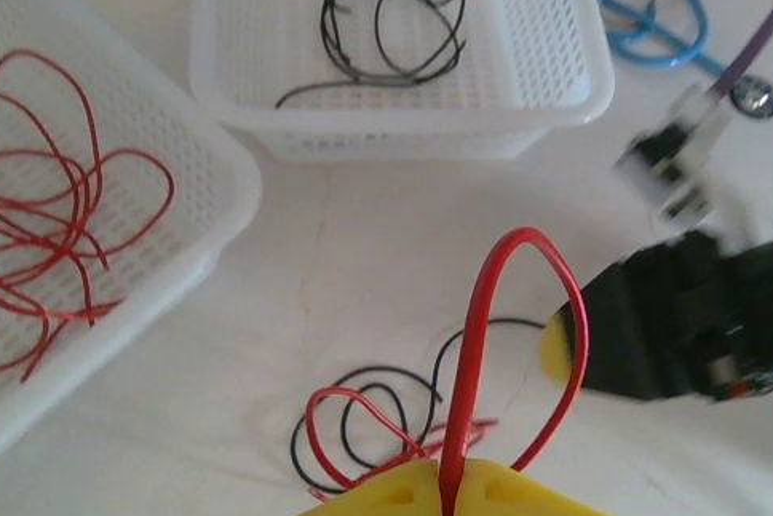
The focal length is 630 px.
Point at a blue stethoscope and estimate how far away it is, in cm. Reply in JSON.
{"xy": [756, 99], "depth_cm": 54.7}
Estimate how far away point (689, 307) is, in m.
0.240
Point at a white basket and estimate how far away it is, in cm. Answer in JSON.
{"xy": [532, 72], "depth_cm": 48.5}
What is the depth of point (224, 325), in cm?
41.3
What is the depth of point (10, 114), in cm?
44.5
